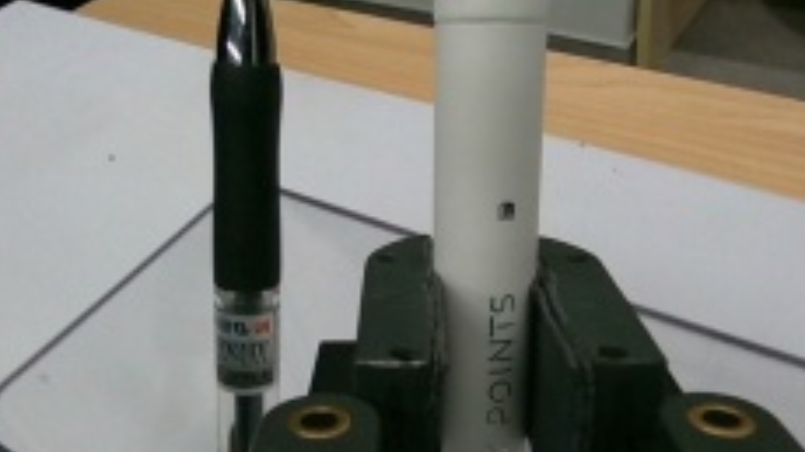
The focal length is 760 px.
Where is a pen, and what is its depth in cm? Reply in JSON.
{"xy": [246, 68], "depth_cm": 11.9}
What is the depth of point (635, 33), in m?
1.408
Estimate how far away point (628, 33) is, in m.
1.416
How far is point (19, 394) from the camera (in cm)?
10.8
